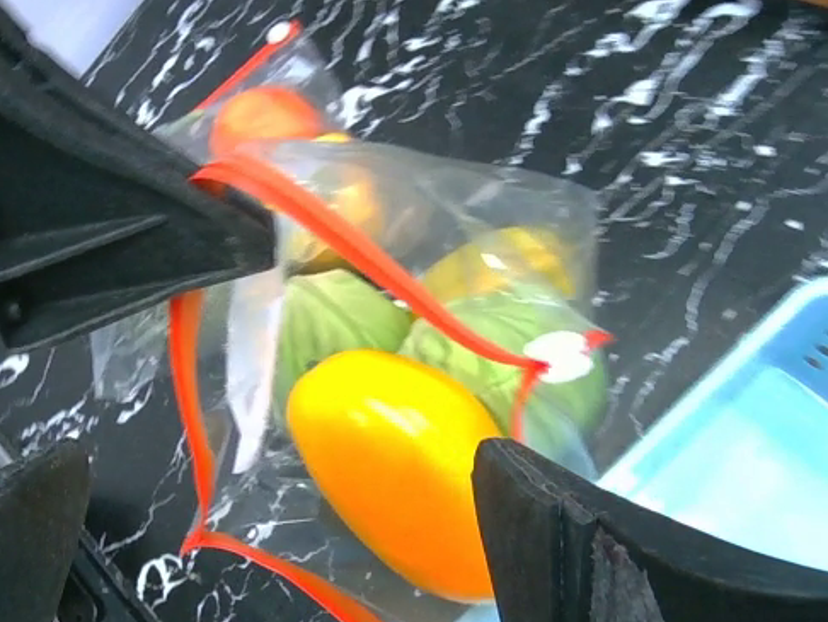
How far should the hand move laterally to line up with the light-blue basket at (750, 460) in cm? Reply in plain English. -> Compared with the fingertips, the light-blue basket sits off to the side by 22.8 cm right.
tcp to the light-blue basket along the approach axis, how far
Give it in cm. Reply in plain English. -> To be level with the light-blue basket, the gripper must still advance 9.3 cm.
